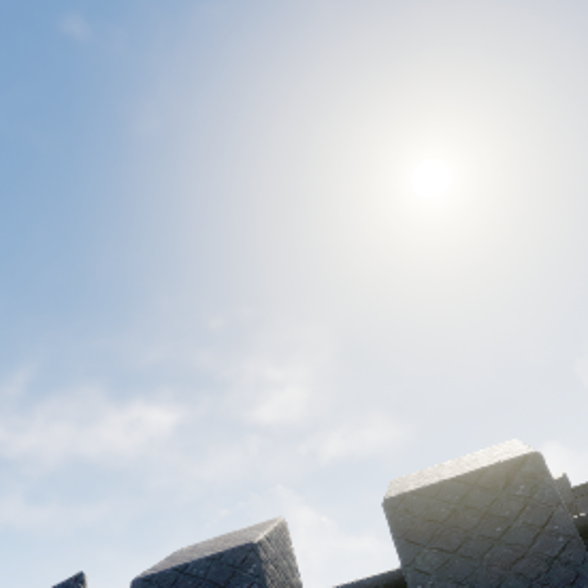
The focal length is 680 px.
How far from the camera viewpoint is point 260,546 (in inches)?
238

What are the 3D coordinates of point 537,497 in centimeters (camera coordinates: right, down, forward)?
(193, 168, 547)

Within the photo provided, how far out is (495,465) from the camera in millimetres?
5706

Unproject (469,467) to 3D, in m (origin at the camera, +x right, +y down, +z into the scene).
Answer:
(1.51, 1.58, 5.97)

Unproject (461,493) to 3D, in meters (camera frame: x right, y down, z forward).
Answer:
(1.37, 1.72, 5.66)

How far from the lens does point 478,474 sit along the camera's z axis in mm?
5698

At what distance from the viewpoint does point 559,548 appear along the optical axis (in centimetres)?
523

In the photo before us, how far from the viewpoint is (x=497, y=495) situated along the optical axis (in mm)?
5567

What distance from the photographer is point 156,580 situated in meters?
6.05

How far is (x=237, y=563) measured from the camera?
5.90 metres

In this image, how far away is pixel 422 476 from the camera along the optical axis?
6485mm

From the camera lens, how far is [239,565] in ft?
19.3
